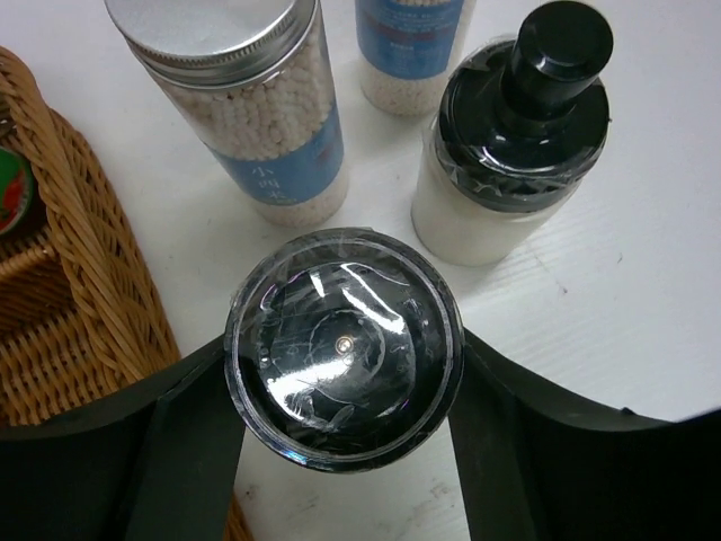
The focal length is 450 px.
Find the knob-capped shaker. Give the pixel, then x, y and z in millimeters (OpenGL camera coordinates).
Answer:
(524,107), at (49, 50, -132)

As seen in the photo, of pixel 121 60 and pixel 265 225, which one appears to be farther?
pixel 121 60

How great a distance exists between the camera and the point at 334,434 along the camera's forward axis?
10.4 cm

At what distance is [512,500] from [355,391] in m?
0.042

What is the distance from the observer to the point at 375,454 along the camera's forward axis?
0.104 metres

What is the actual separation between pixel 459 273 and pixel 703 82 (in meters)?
0.196

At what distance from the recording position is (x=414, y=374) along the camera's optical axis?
0.351ft

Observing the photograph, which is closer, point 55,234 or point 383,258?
point 383,258

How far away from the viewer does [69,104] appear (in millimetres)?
281

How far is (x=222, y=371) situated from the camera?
112 millimetres

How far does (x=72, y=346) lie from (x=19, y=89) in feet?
0.434

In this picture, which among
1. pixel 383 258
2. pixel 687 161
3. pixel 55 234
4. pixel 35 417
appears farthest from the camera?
pixel 687 161

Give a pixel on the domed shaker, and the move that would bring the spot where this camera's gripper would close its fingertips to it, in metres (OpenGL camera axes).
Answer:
(337, 331), offset (-0.001, 0.005, 0.039)

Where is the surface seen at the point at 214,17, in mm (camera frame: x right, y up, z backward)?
(-39, 68, -116)

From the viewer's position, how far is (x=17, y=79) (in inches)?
8.41

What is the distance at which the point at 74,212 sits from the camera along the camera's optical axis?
0.646ft

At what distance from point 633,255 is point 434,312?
193 mm

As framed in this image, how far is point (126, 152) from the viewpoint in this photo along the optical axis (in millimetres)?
272

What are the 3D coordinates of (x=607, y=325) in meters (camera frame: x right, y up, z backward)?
(0.134, -0.028, -0.241)
